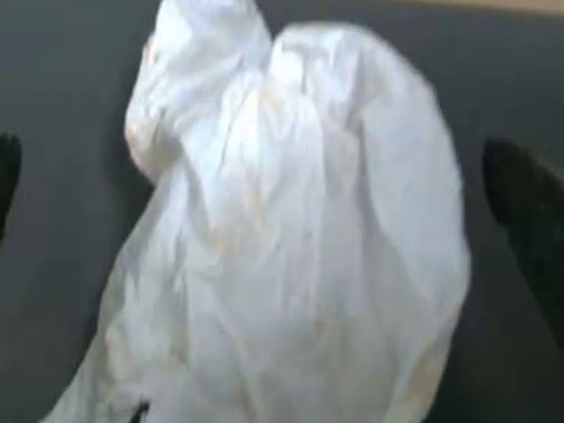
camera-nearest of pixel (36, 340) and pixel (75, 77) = pixel (36, 340)
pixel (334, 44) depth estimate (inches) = 4.6
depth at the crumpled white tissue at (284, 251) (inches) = 4.0
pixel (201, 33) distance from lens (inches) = 5.2
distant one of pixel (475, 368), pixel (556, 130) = pixel (556, 130)
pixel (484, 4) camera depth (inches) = 9.0
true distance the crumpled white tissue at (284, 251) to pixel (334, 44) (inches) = 1.4
